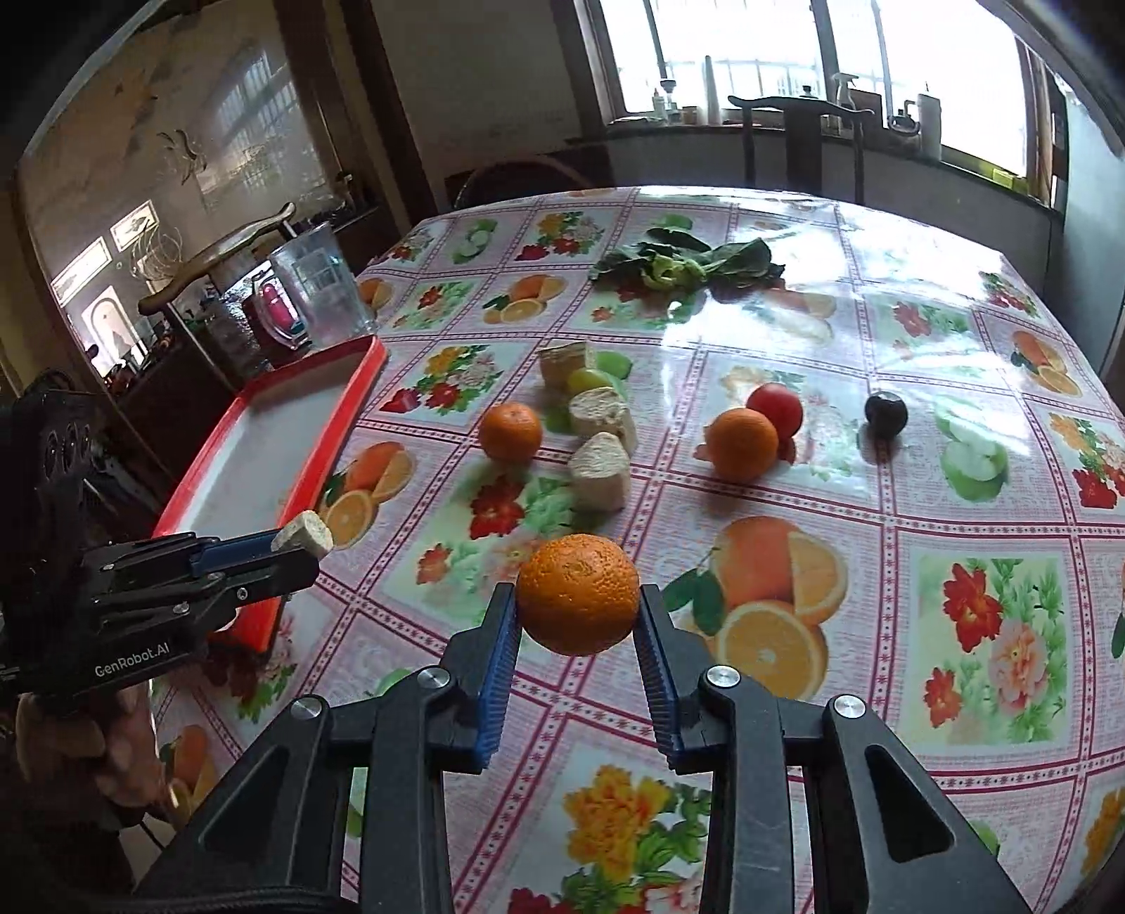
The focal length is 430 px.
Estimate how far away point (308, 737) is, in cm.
5.3
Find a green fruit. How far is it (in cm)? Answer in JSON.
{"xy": [583, 379], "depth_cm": 25.8}
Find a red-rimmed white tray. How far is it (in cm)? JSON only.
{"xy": [267, 458], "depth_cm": 32.4}
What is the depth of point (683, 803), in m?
0.121
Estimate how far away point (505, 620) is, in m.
0.099
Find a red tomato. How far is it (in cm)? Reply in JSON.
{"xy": [775, 401], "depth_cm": 20.7}
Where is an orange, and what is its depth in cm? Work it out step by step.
Position in the image: (576, 588)
Edge pixels: (516, 594), (639, 594)
Size in pixels = 639 - 516 = 123 px
Physical size ≈ 3.1 cm
Depth = focal length * physical size / size in pixels = 430 * 3.1 / 123 = 10.8 cm
